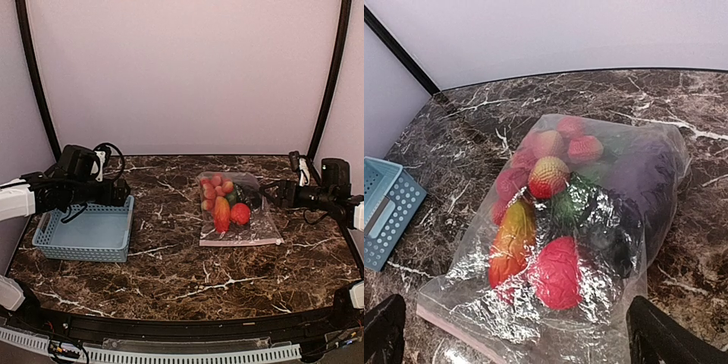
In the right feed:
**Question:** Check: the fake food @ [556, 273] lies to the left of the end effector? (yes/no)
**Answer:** no

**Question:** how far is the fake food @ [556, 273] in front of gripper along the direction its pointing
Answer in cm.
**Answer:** That'd be 9.8 cm.

